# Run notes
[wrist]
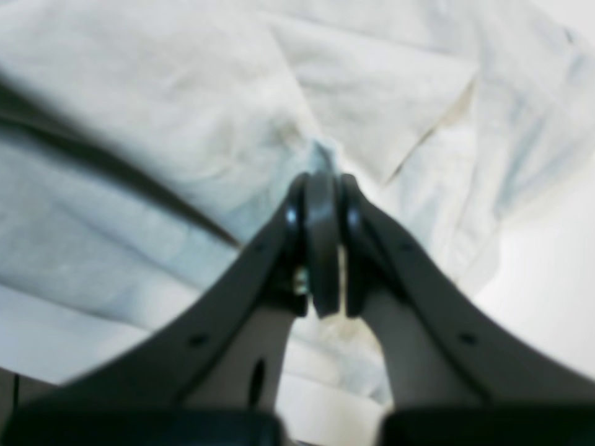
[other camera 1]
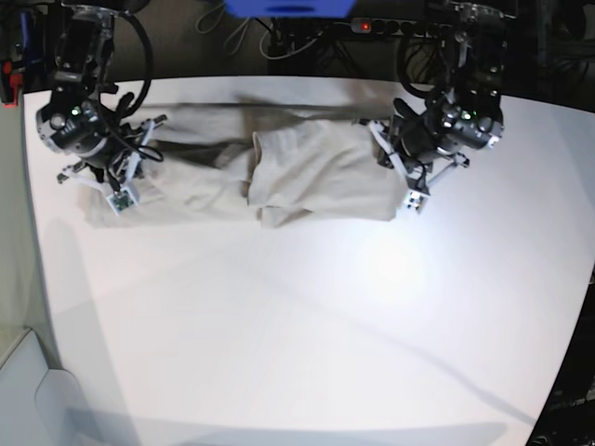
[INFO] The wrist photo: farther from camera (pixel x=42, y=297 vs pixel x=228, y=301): pixel x=42, y=297
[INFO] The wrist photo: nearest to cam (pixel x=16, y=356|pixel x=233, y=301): pixel x=233, y=301
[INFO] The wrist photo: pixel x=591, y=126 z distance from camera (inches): 5.4
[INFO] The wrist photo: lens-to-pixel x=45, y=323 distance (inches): 5.9
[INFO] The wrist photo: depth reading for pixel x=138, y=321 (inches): 6.0
